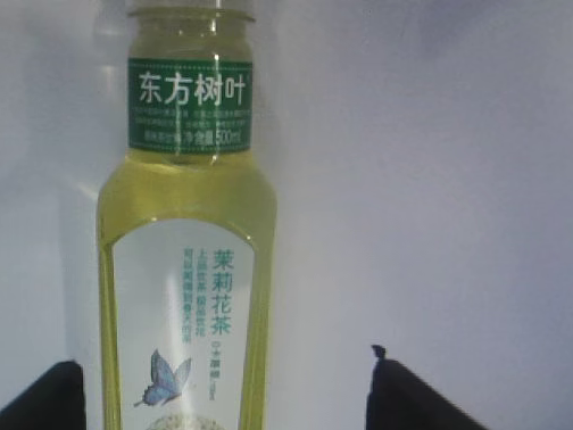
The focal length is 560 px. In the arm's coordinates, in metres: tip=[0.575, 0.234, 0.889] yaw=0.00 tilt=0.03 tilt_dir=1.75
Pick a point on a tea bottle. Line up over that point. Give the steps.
Tea bottle: pixel (184, 283)
Spot straight below the gripper: (226, 299)
Error right in the image: about -0.012 m
Error up in the image: about 0.006 m
Image right, in the arm's axes = (cos(yaw), sin(yaw)) = (cos(0.00), sin(0.00)) = (1.000, 0.000)
Image up, in the arm's axes = (-sin(yaw), cos(yaw)) = (0.000, 1.000)
Move = error right * image right + error up * image up = -0.012 * (1.000, 0.000) + 0.006 * (0.000, 1.000) = (-0.012, 0.006) m
New position = tip + move = (0.575, 0.234) + (-0.012, 0.006) = (0.563, 0.240) m
Distance to move = sqrt((-0.012)^2 + 0.006^2) = 0.013 m
Already lined up (within 0.02 m)? 0.013 < 0.02, so yes
